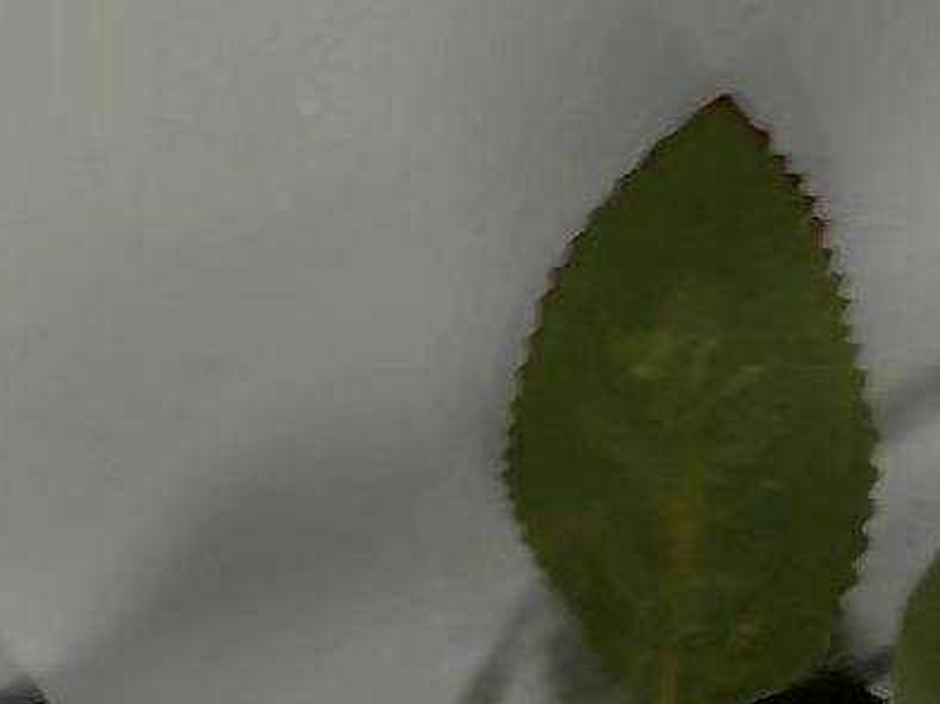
Judging by the image, how wide do you think the leaf is? Tell me briefly.
Maybe 3.5 cm.
